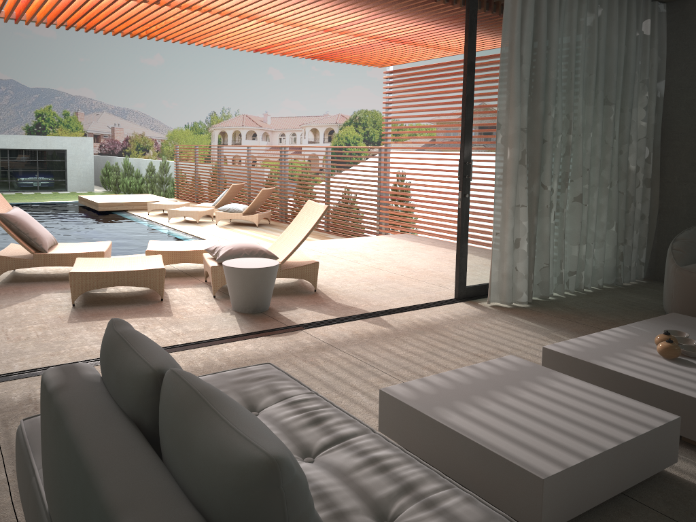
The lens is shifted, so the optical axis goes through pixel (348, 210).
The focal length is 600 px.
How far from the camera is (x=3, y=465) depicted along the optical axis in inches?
97.9

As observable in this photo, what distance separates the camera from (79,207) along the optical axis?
1613 cm

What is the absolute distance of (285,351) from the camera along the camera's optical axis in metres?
3.96

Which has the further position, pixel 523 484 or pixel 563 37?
pixel 563 37

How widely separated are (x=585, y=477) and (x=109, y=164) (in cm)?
3111

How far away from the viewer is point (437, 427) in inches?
95.5

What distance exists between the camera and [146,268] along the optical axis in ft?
17.2

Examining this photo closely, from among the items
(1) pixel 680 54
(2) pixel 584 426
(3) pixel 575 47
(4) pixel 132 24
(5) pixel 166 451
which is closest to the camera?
(5) pixel 166 451

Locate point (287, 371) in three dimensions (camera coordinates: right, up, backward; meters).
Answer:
(-0.36, -0.97, -3.61)

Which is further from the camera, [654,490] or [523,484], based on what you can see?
[654,490]

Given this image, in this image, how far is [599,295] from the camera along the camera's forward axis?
5766 millimetres

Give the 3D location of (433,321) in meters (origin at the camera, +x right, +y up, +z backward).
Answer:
(0.68, -0.88, -4.74)

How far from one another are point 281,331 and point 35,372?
1614 mm

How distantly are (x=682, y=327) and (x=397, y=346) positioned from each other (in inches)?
71.6

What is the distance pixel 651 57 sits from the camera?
626 centimetres

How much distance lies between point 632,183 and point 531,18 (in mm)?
2172

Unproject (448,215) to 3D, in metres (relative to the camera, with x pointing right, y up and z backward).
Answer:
(1.54, -0.07, -9.16)

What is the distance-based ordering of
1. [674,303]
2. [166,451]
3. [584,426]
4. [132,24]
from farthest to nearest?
1. [132,24]
2. [674,303]
3. [584,426]
4. [166,451]

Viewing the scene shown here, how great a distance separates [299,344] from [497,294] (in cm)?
205

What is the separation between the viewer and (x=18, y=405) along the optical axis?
306 centimetres

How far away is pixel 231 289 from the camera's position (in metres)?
4.95

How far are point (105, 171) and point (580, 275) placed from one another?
28.5 m

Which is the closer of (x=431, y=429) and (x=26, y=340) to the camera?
(x=431, y=429)
